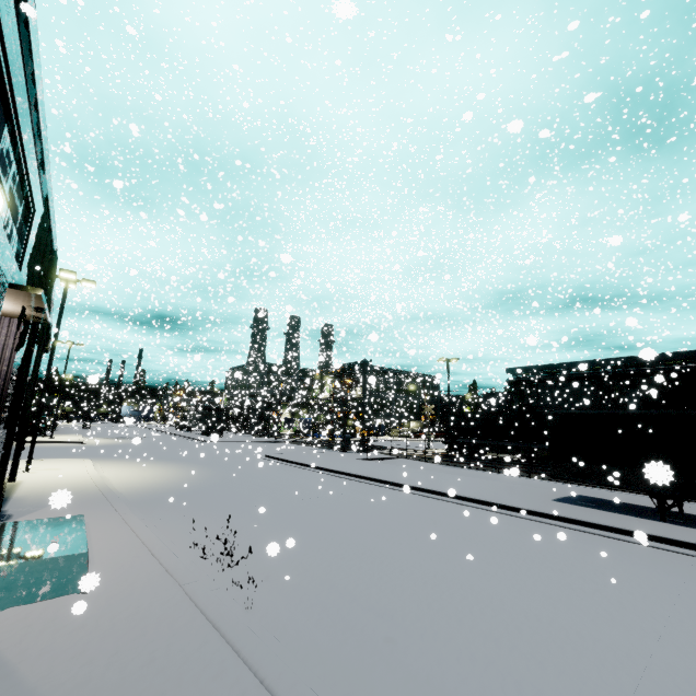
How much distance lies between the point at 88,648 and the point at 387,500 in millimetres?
11534

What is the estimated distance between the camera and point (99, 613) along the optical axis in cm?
512

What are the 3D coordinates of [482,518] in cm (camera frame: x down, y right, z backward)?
(600, 472, -1233)

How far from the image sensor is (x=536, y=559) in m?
8.61

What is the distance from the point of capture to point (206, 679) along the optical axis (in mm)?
3909

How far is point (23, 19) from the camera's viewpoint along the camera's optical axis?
14.7 ft

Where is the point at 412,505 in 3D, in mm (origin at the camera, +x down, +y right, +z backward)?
(6235, 2540, -13888)

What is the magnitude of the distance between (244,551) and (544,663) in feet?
20.9

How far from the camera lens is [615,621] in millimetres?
5978

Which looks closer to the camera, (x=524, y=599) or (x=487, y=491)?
(x=524, y=599)

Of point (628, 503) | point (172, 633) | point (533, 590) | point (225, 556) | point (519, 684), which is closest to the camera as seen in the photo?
point (519, 684)

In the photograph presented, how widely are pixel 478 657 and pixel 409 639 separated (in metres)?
0.97

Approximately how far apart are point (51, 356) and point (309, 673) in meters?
20.1

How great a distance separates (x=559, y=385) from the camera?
42309 millimetres

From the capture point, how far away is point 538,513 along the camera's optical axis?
40.8 ft

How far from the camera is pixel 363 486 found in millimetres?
17419

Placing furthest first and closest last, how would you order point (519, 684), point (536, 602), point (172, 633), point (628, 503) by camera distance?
point (628, 503) → point (536, 602) → point (172, 633) → point (519, 684)

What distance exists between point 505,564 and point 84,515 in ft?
36.8

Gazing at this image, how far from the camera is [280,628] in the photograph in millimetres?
5361

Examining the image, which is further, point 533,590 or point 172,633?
point 533,590

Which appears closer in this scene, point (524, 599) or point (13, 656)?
point (13, 656)

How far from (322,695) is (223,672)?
3.81ft

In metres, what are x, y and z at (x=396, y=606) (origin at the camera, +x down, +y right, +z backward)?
(4.55, 0.86, -6.15)
